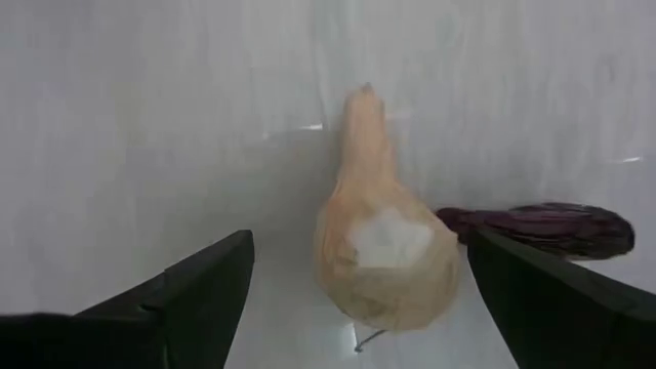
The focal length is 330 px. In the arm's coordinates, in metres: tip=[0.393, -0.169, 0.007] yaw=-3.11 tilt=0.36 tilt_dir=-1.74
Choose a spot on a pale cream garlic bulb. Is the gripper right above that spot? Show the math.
Pale cream garlic bulb: at (387, 260)
Going straight down, the gripper lands at: (361, 243)
Offset right in the picture ≈ 0.002 m
Offset up in the picture ≈ 0.000 m
Picture right, in the arm's axes = (cos(yaw), sin(yaw)) = (cos(-3.11), sin(-3.11)) = (-1.000, -0.032)
Picture up, in the arm's axes = (-sin(yaw), cos(yaw)) = (0.032, -1.000)
Move = offset right × picture right + offset up × picture up = 0.002 × (-1.000, -0.032) + 0.000 × (0.032, -1.000) = (-0.002, 0.000) m
Target = tip + move = (0.393, -0.169) + (-0.002, 0.000) = (0.391, -0.169) m
Distance to move = √((-0.002)² + 0.000²) = 0.002 m
Lined up (within 0.02 m)? 0.002 < 0.02, so yes
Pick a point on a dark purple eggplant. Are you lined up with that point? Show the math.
Dark purple eggplant: at (575, 231)
Going straight down, the gripper lands at: (361, 243)
Offset right in the picture ≈ 0.072 m
Offset up in the picture ≈ 0.005 m
Picture right, in the arm's axes = (cos(yaw), sin(yaw)) = (cos(-3.11), sin(-3.11)) = (-1.000, -0.032)
Picture up, in the arm's axes = (-sin(yaw), cos(yaw)) = (0.032, -1.000)
Move = offset right × picture right + offset up × picture up = 0.072 × (-1.000, -0.032) + 0.005 × (0.032, -1.000) = (-0.072, -0.007) m
Target = tip + move = (0.393, -0.169) + (-0.072, -0.007) = (0.321, -0.176) m
Distance to move = √((-0.072)² + (-0.007)²) = 0.072 m
Lined up (within 0.02 m)? 0.072 ≥ 0.02, so no
